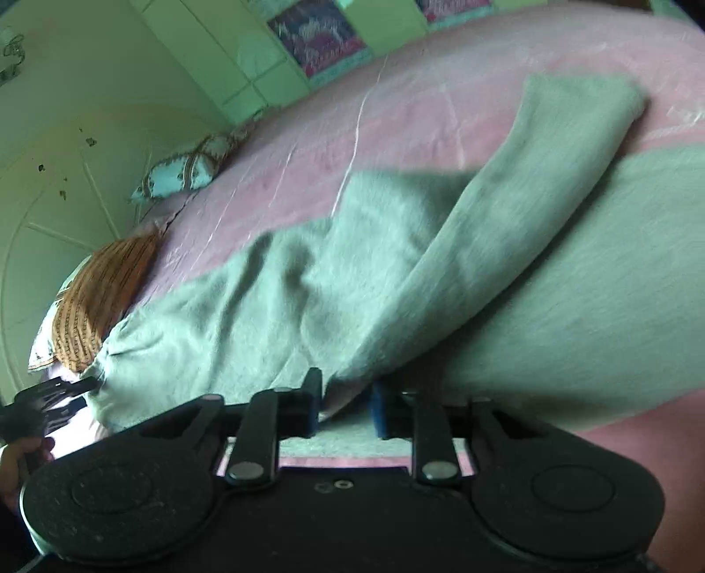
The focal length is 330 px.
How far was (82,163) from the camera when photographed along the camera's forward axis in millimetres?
944

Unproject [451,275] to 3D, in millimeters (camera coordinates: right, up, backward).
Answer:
(47, 12, -143)

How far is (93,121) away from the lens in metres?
0.985

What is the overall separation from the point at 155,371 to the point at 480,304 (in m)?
0.347

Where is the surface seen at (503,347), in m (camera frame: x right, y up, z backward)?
(0.072, -0.020, -0.138)

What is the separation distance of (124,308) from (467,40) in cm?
110.3

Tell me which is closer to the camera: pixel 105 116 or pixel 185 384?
pixel 185 384

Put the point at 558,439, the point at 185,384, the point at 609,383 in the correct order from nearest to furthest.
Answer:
the point at 558,439 → the point at 609,383 → the point at 185,384

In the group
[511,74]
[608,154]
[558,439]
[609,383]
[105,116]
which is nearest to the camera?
[558,439]

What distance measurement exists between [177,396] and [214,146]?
3.411ft

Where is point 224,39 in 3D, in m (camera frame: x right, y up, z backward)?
(-0.725, 1.561, -1.391)

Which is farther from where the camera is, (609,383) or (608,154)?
(608,154)

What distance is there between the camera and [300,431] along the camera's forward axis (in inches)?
3.86

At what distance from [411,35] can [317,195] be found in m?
1.618

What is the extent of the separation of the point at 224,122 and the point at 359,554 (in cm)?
228.7

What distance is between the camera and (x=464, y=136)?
0.321 metres

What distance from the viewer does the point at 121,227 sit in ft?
3.627

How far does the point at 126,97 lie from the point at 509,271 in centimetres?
186.4

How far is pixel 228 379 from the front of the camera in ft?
0.801

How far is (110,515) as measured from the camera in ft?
0.118

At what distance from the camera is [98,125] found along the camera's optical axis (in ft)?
3.297

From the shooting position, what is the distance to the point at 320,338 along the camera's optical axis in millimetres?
204

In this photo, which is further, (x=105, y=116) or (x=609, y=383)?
(x=105, y=116)
